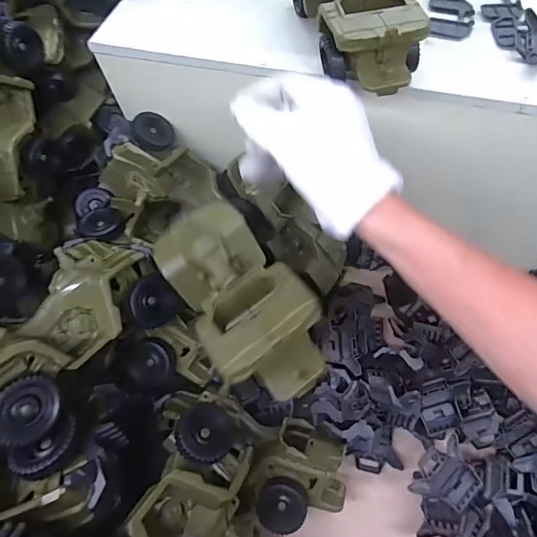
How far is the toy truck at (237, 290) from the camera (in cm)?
35.0
